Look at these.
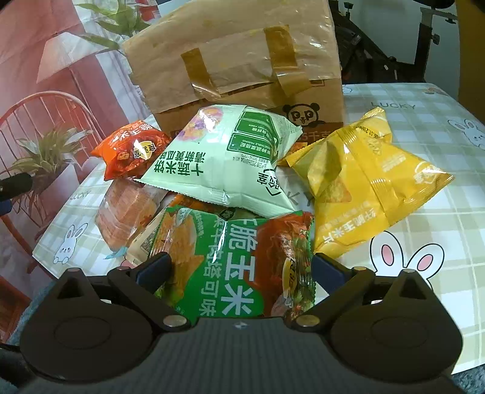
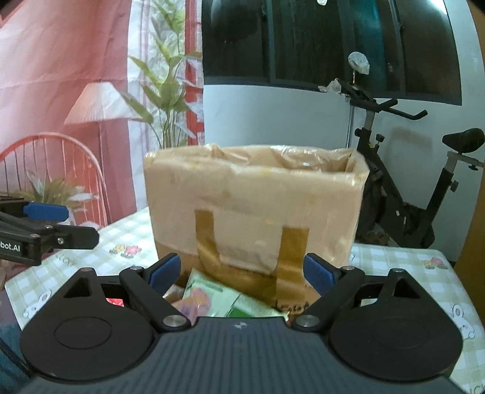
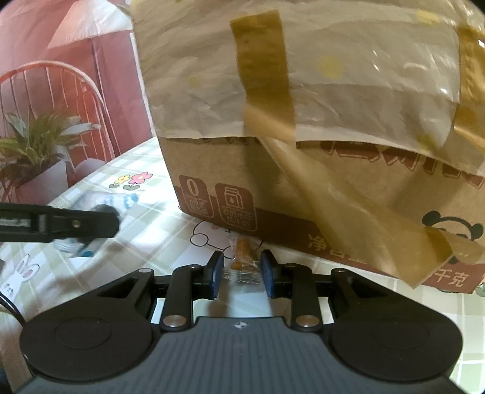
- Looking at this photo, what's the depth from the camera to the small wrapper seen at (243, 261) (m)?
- The camera is 0.147 metres from the small wrapper seen at (243, 261).
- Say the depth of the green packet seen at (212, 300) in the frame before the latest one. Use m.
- Maybe 0.212 metres.
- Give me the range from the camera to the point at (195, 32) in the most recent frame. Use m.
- 0.106 metres or so.
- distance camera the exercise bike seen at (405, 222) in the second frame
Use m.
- Close to 0.951 metres.
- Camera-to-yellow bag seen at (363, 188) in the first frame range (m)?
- Roughly 0.146 metres from the viewpoint.
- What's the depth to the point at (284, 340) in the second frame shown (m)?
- Its depth is about 0.048 metres.
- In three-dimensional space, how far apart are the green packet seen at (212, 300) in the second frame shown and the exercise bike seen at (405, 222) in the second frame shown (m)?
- Close to 1.155 metres.
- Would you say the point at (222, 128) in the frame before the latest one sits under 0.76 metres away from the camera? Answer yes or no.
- no
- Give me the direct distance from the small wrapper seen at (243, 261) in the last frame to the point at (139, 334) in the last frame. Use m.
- Around 0.103 metres.
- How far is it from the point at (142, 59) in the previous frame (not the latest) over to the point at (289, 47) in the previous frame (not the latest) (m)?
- About 1.220 metres.
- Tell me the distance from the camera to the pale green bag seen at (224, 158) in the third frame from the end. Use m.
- Maybe 0.188 metres.
